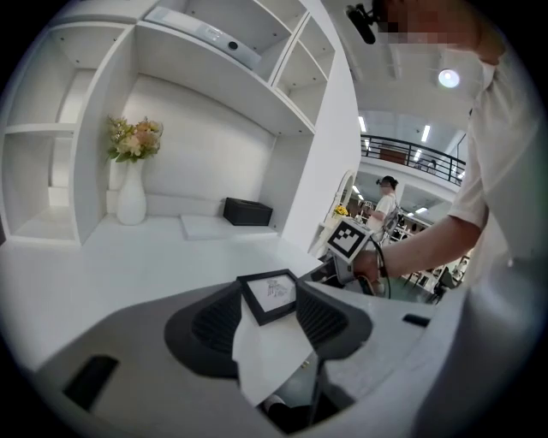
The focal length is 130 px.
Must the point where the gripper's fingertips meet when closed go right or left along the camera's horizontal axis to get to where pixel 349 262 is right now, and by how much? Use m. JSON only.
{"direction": "right", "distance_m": 0.122}

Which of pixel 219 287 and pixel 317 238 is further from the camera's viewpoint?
pixel 317 238

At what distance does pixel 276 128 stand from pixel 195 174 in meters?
0.43

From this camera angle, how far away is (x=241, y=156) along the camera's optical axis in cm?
57.3

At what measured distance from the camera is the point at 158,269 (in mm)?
202

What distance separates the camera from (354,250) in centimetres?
19.7

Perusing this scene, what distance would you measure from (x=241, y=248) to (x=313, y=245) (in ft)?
4.51

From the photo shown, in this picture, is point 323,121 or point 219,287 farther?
point 323,121

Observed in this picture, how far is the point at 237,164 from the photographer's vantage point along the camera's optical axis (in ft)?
1.89

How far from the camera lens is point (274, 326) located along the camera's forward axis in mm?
179

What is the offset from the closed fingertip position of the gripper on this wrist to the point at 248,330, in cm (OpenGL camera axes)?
(-4.7, -12.2, -5.0)

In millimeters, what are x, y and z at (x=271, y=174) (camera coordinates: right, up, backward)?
(-10, 231, -672)

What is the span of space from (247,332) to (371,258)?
247 millimetres

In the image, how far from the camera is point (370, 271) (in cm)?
19.6

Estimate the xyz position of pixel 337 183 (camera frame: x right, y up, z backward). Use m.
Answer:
(0.770, 0.414, -1.428)

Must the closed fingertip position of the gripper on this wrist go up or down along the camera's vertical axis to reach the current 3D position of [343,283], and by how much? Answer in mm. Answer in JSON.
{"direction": "down", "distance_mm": 67}

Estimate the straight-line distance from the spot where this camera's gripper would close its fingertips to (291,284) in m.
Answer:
0.21

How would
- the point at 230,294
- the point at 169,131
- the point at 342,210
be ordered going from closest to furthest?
the point at 230,294
the point at 169,131
the point at 342,210

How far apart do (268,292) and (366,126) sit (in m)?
5.66

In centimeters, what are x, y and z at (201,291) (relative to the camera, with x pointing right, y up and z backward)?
(-4.6, -4.7, -7.0)

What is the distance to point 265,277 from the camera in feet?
0.94

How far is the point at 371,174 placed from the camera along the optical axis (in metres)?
3.14

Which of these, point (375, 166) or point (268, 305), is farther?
point (375, 166)

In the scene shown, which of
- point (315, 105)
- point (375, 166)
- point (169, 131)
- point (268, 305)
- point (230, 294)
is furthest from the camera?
point (375, 166)

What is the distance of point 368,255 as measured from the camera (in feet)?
0.67

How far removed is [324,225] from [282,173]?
1.09 meters

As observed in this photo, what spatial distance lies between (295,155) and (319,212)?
2.977ft
